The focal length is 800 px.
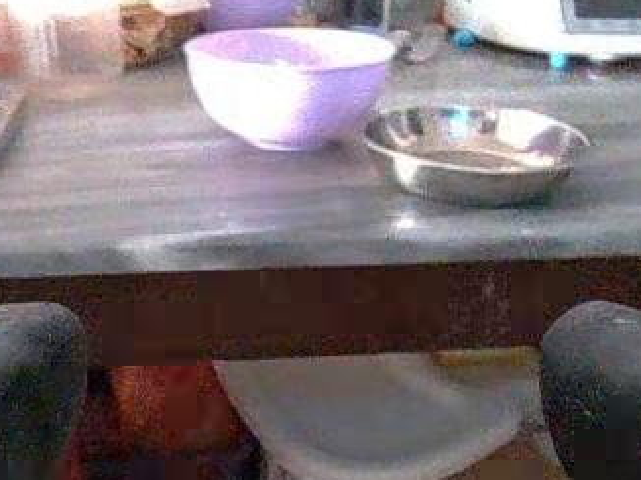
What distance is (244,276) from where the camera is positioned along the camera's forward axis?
421 millimetres

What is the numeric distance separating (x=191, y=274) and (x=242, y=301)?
3.3 centimetres

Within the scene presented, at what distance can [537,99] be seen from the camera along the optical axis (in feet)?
2.339

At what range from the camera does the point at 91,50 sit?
663 millimetres

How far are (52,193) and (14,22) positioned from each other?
259 mm

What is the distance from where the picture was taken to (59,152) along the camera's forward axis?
0.534 meters

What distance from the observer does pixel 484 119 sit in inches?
21.25

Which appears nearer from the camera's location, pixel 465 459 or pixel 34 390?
pixel 34 390

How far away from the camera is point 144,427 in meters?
1.013

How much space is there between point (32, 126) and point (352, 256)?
303 millimetres

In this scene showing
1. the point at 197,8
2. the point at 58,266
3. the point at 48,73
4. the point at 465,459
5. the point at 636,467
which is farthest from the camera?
the point at 465,459

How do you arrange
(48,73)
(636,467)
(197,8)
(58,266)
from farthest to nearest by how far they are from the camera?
(197,8)
(48,73)
(58,266)
(636,467)

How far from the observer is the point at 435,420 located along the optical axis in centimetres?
96.2

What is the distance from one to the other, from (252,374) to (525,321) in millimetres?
602

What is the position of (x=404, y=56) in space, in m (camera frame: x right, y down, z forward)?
(0.084, -0.190, 0.851)

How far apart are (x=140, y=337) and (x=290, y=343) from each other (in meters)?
0.084

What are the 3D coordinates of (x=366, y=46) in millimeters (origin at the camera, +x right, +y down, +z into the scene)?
(31, -136, 578)

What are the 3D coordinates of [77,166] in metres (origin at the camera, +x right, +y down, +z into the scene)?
(-0.158, -0.048, 0.509)

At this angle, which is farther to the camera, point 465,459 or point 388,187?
point 465,459

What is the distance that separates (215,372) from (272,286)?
60.8 centimetres

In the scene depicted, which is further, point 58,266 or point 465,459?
point 465,459

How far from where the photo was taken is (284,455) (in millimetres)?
909

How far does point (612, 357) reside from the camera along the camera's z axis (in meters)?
0.088
